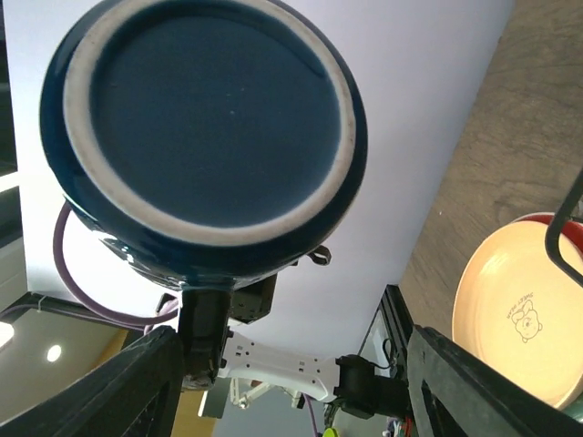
To reach the yellow plate at x=519, y=307, the dark blue mug would have to move horizontally in the image, toward the right.
The depth of the dark blue mug relative to the yellow plate at x=519, y=307, from the camera's perspective: closer.
the on-screen vertical direction for getting the yellow plate at x=519, y=307 to the dark blue mug is up
